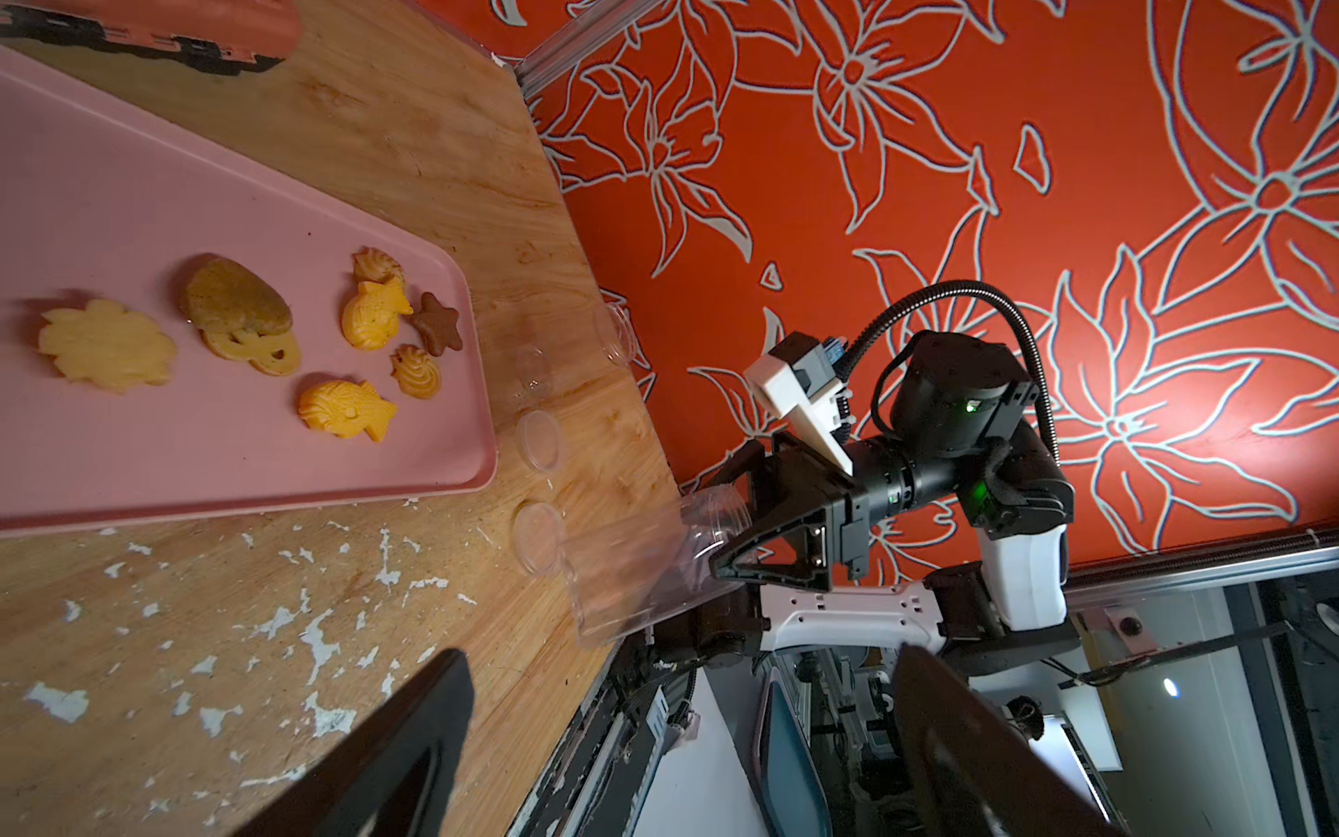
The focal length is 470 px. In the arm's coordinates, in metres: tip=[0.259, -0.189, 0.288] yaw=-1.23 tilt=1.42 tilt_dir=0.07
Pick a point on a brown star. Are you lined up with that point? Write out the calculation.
Brown star: pixel (434, 321)
Where the gripper would land if it went straight down: (96, 794)
Gap right in the picture ~ 0.009 m
Gap up in the picture ~ 0.300 m
Picture right, in the arm's axes = (cos(yaw), sin(yaw)) = (cos(-1.23), sin(-1.23)) = (0.334, -0.942)
Picture up, in the arm's axes = (-sin(yaw), cos(yaw)) = (0.942, 0.334)
Move = gap right * picture right + gap up * picture up = 0.009 * (0.334, -0.942) + 0.300 * (0.942, 0.334) = (0.286, 0.092) m
Goal = tip + move = (0.259, -0.189) + (0.286, 0.092) = (0.545, -0.097) m
Distance to move = sqrt(0.286**2 + 0.092**2) = 0.300 m
Lined up (within 0.02 m)? 0.300 >= 0.02, so no
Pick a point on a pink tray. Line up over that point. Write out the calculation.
Pink tray: pixel (123, 196)
Where the gripper would land if it went straight down: (96, 794)
Gap right in the picture ~ -0.151 m, ignoring height (the point only appears right of the landing spot because of the viewpoint)
Gap up in the picture ~ 0.222 m
Picture right, in the arm's axes = (cos(yaw), sin(yaw)) = (cos(-1.23), sin(-1.23)) = (0.334, -0.942)
Picture up, in the arm's axes = (-sin(yaw), cos(yaw)) = (0.942, 0.334)
Move = gap right * picture right + gap up * picture up = -0.151 * (0.334, -0.942) + 0.222 * (0.942, 0.334) = (0.159, 0.216) m
Goal = tip + move = (0.259, -0.189) + (0.159, 0.216) = (0.418, 0.027) m
Distance to move = sqrt(0.159**2 + 0.216**2) = 0.268 m
Lined up before the move (within 0.02 m)? 0.268 >= 0.02, so no
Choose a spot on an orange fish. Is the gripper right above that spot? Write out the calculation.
Orange fish: pixel (341, 408)
Where the gripper would land if it went straight down: (96, 794)
Gap right in the picture ~ -0.011 m, ignoring height (the point only appears right of the landing spot because of the viewpoint)
Gap up in the picture ~ 0.188 m
Picture right, in the arm's axes = (cos(yaw), sin(yaw)) = (cos(-1.23), sin(-1.23)) = (0.334, -0.942)
Picture up, in the arm's axes = (-sin(yaw), cos(yaw)) = (0.942, 0.334)
Move = gap right * picture right + gap up * picture up = -0.011 * (0.334, -0.942) + 0.188 * (0.942, 0.334) = (0.173, 0.073) m
Goal = tip + move = (0.259, -0.189) + (0.173, 0.073) = (0.432, -0.116) m
Distance to move = sqrt(0.173**2 + 0.073**2) = 0.188 m
Lined up (within 0.02 m)? 0.188 >= 0.02, so no
